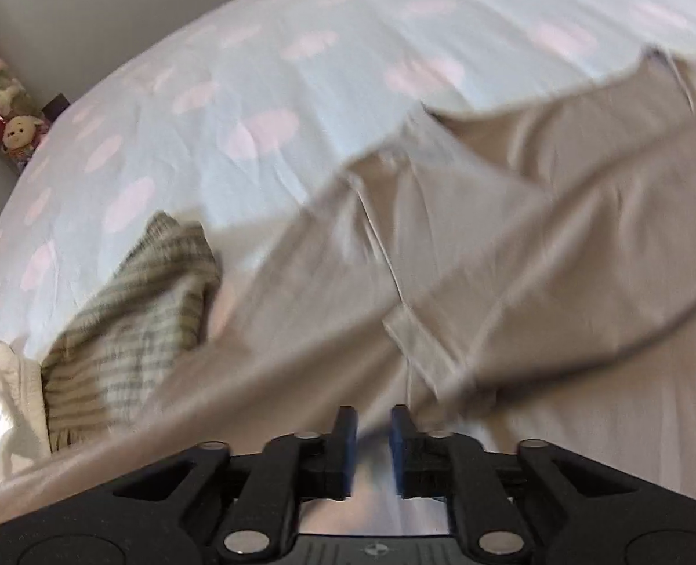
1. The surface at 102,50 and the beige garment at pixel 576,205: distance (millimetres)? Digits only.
1883
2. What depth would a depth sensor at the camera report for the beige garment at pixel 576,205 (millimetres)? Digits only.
222
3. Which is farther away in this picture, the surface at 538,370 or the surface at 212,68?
surface at 212,68
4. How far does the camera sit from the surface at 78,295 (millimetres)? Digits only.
331
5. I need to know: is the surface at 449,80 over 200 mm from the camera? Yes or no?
yes
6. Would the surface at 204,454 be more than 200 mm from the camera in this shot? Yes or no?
no
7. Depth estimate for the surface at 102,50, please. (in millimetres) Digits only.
1387
